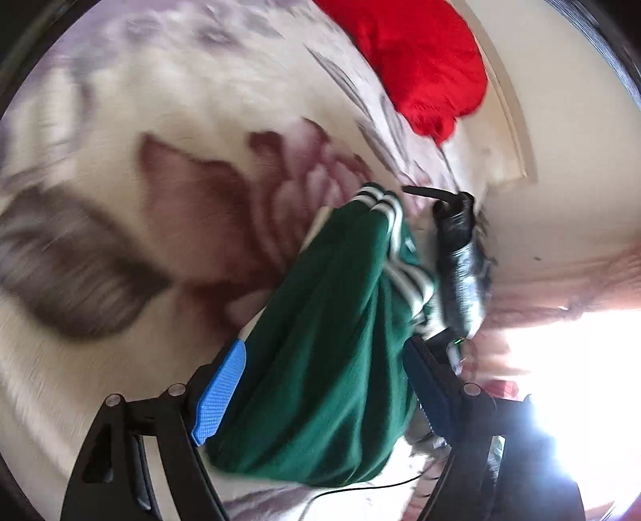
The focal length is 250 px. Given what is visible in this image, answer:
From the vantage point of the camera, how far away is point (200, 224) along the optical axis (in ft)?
0.638

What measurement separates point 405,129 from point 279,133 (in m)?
0.561

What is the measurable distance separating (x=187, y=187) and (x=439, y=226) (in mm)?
372

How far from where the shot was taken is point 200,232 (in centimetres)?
19.4

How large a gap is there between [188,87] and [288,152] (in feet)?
0.494

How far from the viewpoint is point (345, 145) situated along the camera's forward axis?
37.9cm

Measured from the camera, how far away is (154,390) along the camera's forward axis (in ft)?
0.470

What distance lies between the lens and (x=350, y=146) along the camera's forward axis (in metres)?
0.392

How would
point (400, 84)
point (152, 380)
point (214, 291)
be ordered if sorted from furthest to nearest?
point (400, 84)
point (214, 291)
point (152, 380)

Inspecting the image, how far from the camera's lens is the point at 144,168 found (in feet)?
0.508

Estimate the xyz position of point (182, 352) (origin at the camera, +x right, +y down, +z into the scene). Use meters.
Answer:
(-0.113, 0.066, 0.169)

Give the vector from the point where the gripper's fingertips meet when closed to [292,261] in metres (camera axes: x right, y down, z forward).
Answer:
(-0.033, -0.045, 0.140)

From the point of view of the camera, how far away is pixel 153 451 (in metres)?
0.124

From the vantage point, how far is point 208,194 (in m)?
0.201

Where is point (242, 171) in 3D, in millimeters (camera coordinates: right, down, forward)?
(-82, -103, 229)

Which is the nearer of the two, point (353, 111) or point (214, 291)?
point (214, 291)

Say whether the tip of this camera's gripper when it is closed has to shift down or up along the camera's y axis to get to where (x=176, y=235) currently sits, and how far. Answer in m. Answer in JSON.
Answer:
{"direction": "up", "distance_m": 0.065}

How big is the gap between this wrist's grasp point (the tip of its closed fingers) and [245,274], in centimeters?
12.3

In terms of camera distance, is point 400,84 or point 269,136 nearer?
point 269,136

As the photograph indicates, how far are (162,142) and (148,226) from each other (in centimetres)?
8.1

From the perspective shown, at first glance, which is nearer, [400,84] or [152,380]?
[152,380]

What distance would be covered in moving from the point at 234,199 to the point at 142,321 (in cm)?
14.1

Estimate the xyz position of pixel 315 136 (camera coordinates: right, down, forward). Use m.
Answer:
(-0.010, -0.197, 0.322)

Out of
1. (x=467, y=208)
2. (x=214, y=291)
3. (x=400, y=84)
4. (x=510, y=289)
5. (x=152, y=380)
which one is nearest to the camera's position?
(x=152, y=380)

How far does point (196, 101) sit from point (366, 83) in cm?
51.1

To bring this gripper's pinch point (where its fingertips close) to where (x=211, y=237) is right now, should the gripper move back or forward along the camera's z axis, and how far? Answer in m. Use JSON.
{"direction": "forward", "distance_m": 0.071}

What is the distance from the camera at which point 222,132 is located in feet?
0.696
